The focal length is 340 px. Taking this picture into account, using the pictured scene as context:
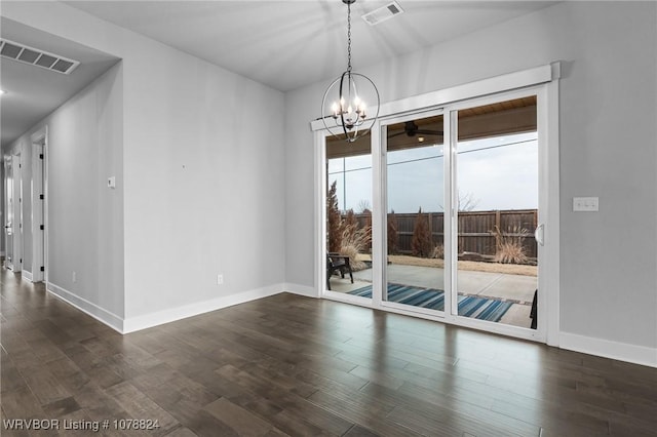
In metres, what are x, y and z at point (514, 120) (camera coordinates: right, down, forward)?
(1.86, -0.98, 3.40)

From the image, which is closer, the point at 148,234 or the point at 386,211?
the point at 148,234

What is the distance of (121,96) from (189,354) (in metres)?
2.61

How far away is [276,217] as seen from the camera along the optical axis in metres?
5.10

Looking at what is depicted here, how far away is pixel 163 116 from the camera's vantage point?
3.73 meters

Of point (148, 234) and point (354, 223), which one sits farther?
point (354, 223)

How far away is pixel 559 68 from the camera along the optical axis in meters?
3.00

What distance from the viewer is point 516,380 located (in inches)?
95.0

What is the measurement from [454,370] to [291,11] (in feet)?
11.1

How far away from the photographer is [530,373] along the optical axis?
2.51 meters

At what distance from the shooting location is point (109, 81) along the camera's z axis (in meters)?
3.64

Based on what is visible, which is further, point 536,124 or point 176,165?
point 176,165

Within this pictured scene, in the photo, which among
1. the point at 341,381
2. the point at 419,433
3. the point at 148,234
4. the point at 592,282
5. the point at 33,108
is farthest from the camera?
the point at 33,108

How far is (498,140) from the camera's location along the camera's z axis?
351 cm

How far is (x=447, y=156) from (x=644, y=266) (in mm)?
1895

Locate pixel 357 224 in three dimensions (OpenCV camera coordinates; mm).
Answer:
(396, 76, 4598)

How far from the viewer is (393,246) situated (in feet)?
13.8

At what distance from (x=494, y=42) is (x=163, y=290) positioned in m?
4.30

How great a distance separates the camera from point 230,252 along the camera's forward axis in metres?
4.45

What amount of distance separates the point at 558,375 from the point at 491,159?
2.07m

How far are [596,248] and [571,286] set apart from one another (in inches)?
15.2

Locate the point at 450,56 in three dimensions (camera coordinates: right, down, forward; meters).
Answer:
(1.30, -1.73, 3.63)

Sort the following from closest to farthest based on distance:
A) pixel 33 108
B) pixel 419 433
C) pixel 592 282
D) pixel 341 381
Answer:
pixel 419 433, pixel 341 381, pixel 592 282, pixel 33 108
